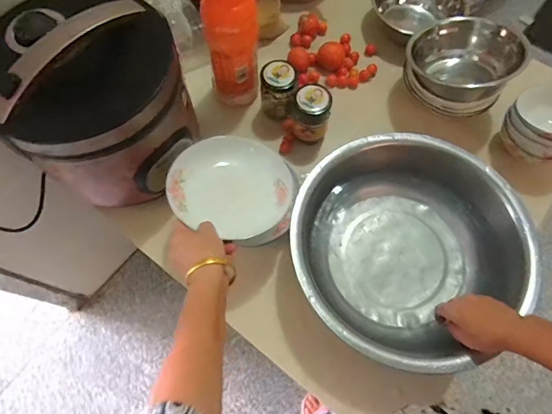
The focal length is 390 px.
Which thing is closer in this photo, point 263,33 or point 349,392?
point 349,392

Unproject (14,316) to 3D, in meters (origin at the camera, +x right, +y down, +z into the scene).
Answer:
(-0.750, 0.314, 1.117)

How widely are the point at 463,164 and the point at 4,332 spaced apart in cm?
125.0

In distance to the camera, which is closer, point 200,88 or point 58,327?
point 200,88

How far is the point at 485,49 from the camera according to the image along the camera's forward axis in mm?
686

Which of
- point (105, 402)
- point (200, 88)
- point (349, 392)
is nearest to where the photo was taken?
point (349, 392)

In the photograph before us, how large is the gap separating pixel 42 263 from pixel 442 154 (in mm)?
979

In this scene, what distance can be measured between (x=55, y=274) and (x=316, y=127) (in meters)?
0.822

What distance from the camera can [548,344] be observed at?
37.7cm

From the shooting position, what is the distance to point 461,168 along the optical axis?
0.598 meters

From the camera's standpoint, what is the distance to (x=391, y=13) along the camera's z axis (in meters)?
0.823

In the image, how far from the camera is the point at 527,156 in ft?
2.141

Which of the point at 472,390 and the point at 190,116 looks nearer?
the point at 190,116

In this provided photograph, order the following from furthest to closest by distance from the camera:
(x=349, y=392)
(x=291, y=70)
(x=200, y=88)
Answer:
(x=200, y=88), (x=291, y=70), (x=349, y=392)

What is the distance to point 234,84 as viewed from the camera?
674mm

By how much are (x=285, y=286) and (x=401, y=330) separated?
0.608 ft

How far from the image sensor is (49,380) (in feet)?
3.529

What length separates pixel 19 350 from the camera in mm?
1101

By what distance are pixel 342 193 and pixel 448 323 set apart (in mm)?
254

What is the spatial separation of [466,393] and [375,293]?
68.7cm

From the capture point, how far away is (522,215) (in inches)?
22.19

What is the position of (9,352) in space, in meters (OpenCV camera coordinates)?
(-0.752, 0.411, 1.098)

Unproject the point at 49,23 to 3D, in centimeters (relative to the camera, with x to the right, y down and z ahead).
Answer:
(-29.8, -24.1, 51.1)
